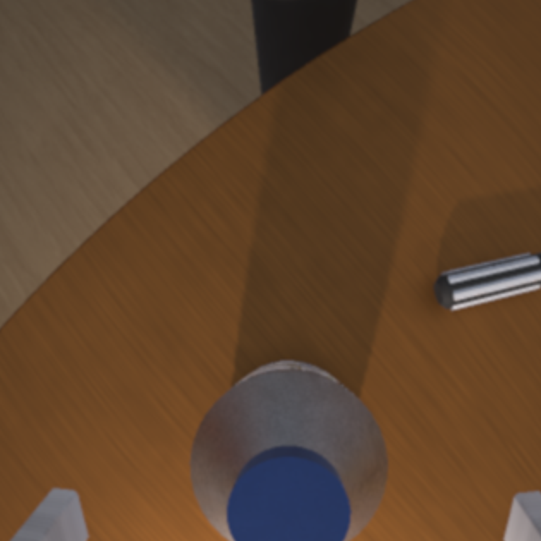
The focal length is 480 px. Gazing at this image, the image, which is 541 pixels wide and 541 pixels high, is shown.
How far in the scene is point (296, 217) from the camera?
258 millimetres

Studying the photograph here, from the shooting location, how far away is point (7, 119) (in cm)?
104.0

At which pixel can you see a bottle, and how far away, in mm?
(289, 481), 105 mm

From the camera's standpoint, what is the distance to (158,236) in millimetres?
260

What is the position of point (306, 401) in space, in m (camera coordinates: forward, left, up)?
(0.138, -0.010, -0.038)

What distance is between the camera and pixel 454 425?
9.36 inches

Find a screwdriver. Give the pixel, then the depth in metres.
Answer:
[500,279], 0.230 metres

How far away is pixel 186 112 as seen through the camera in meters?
1.015

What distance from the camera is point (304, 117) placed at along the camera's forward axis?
267 mm

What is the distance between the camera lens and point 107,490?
0.240 meters

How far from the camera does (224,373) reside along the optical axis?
24.7cm

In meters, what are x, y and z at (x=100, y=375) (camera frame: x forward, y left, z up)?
(0.250, 0.094, -0.055)
